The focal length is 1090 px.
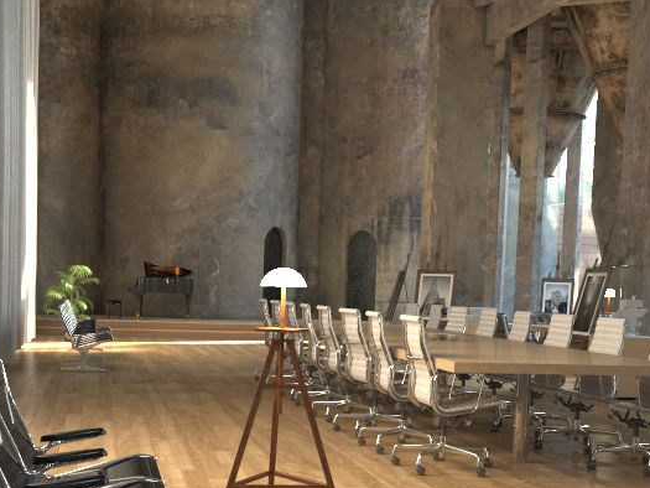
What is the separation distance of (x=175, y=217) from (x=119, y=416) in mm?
16736

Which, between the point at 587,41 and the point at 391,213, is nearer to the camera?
the point at 587,41

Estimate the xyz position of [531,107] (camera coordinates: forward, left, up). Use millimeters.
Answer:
(19915, -3670, 2394)

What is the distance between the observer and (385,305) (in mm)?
27024

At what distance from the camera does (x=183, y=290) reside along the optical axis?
2438cm

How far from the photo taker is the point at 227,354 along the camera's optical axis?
18190 millimetres

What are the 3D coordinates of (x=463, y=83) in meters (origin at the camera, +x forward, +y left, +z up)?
(20.52, -2.53, 2.89)

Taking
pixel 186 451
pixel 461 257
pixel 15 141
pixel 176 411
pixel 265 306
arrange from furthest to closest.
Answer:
pixel 461 257, pixel 15 141, pixel 265 306, pixel 176 411, pixel 186 451

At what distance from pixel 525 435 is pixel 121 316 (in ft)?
63.6

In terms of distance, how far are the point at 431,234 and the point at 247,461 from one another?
13410mm

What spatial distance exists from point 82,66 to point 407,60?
780cm

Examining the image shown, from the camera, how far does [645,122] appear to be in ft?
45.3

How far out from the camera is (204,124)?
85.3ft

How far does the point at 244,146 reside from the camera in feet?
86.3

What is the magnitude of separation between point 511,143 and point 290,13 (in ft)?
23.7

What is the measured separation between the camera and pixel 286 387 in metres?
5.76

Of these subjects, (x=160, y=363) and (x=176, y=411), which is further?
(x=160, y=363)

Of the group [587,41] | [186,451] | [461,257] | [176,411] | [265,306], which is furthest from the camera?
[461,257]

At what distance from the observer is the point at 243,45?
26341 millimetres

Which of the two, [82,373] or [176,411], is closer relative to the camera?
[176,411]

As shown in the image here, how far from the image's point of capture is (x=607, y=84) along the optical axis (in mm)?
18595

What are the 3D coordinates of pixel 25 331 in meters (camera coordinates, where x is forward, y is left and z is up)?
(17.95, 4.99, -1.45)

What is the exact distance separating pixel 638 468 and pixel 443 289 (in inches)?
439
